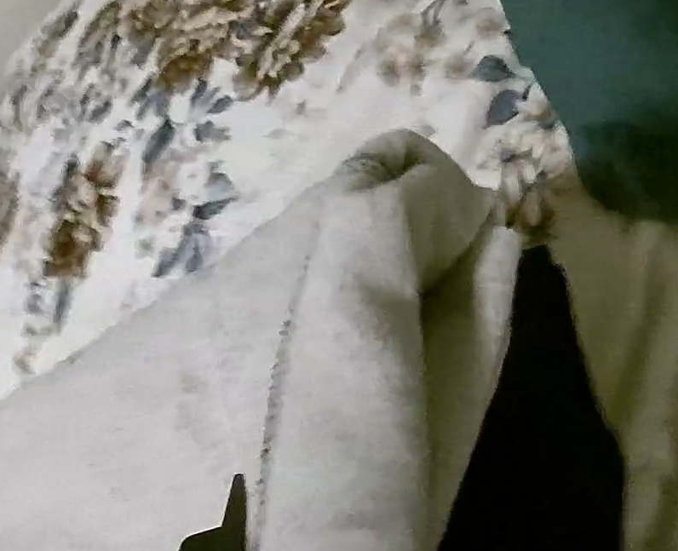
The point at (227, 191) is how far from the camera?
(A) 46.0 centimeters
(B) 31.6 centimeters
B
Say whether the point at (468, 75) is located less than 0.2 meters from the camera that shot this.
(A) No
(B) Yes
A
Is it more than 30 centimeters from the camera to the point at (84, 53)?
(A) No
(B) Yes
B
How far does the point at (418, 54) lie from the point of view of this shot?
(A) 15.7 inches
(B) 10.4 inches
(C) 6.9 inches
B
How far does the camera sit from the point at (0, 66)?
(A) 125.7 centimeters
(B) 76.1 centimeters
A
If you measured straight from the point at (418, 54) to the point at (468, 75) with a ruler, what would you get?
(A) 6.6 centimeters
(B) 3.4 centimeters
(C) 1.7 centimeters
B
